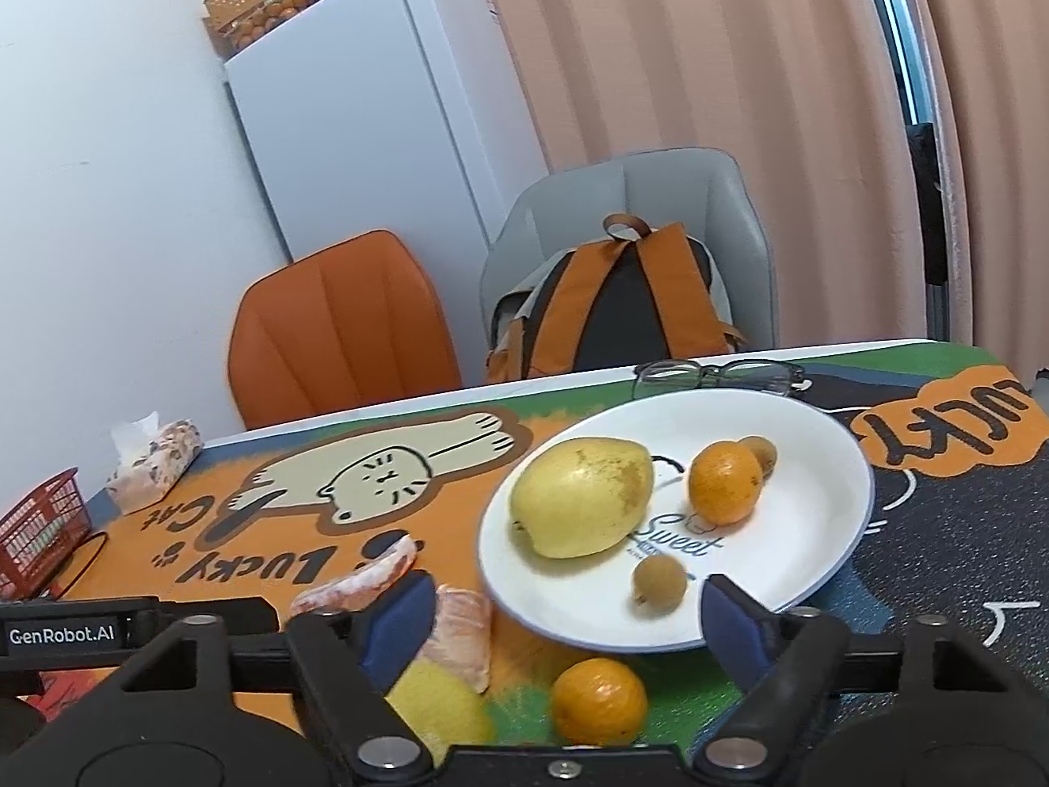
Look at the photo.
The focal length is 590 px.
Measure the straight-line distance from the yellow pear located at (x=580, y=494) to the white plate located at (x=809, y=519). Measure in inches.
4.7 in

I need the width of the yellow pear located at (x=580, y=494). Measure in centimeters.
7.3 cm

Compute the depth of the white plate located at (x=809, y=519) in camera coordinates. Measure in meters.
0.286 m

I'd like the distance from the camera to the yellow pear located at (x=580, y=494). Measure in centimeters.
29.2 cm

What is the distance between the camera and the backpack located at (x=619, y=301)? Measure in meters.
0.759 m

